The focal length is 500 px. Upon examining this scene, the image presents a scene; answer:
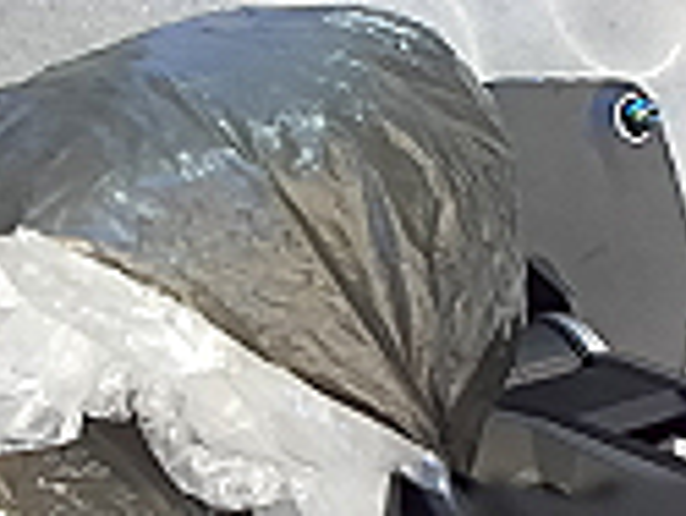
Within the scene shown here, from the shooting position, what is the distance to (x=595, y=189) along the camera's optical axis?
564 mm

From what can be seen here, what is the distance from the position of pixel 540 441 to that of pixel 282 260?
0.195 metres

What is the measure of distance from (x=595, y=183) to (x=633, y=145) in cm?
7.1

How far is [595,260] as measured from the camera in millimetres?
557

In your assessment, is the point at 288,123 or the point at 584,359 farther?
the point at 584,359

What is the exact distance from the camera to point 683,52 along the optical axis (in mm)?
1010

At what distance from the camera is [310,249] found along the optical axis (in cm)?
14.3

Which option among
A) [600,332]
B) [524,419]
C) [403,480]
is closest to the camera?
[403,480]

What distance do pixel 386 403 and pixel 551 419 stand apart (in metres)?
0.170

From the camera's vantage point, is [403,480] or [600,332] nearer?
[403,480]

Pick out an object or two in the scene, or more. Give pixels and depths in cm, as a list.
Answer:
- trash bag [288, 167]: 15.2 cm

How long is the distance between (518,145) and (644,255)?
0.654 ft

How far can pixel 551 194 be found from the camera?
54.8cm

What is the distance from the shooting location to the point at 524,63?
900mm

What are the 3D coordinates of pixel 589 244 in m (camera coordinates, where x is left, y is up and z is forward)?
(-0.273, 0.015, 0.556)

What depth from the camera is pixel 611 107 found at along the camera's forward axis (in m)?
0.574

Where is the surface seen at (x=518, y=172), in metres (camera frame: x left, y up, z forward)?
(-0.188, 0.092, 0.538)

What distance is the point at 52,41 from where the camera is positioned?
69.1 cm
